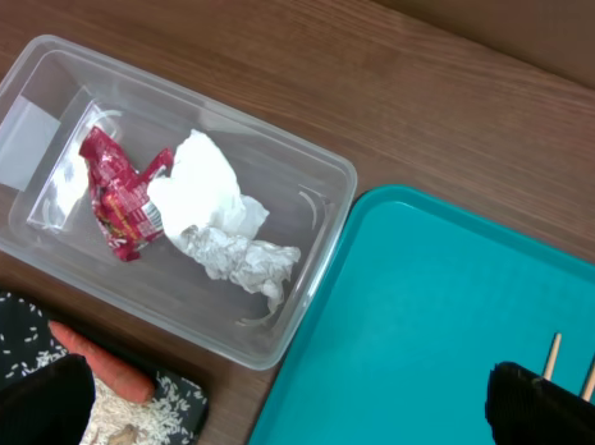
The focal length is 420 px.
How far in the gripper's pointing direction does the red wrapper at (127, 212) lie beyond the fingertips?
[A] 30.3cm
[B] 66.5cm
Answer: [A] 30.3cm
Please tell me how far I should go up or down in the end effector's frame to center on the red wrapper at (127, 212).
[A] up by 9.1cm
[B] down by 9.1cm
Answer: [B] down by 9.1cm
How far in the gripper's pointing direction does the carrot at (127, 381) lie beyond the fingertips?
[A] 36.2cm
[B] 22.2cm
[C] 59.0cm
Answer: [B] 22.2cm
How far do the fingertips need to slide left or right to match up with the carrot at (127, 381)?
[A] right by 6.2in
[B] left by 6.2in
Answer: [B] left by 6.2in
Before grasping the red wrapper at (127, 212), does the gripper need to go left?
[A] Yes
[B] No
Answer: [A] Yes
